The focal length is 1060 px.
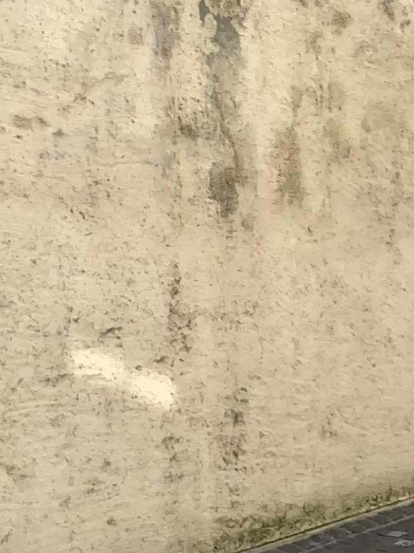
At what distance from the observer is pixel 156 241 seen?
449cm

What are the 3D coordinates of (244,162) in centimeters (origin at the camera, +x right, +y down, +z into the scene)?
(17, -52, 486)

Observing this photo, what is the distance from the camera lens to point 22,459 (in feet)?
13.1

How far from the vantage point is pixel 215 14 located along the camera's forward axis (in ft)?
15.8

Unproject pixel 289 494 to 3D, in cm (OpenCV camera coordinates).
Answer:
(38, 101, 494)

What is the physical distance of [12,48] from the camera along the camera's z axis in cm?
410

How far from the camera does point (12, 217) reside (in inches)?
159

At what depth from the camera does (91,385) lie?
4.23m

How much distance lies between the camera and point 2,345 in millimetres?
3965

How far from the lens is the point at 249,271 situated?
4837 mm

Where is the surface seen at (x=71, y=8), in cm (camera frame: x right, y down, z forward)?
(-55, -109, 429)

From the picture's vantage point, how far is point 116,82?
442cm
